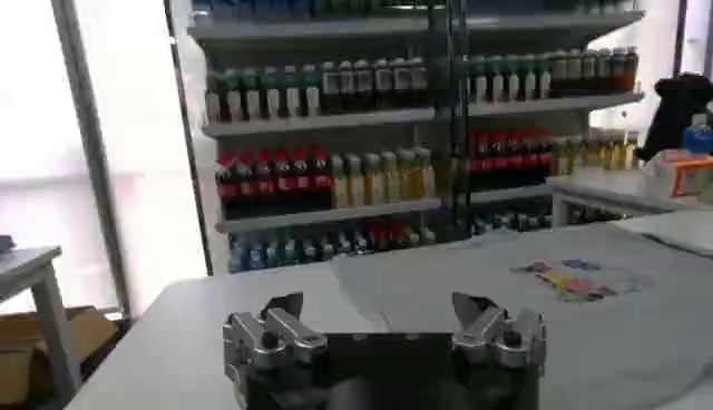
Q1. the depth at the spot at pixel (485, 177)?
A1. 159.7 centimetres

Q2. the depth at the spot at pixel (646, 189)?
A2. 109.5 centimetres

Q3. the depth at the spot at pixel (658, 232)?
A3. 72.6 centimetres

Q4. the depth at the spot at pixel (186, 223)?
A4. 197.1 centimetres

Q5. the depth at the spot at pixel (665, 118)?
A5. 139.6 centimetres

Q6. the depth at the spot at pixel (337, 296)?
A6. 55.7 centimetres

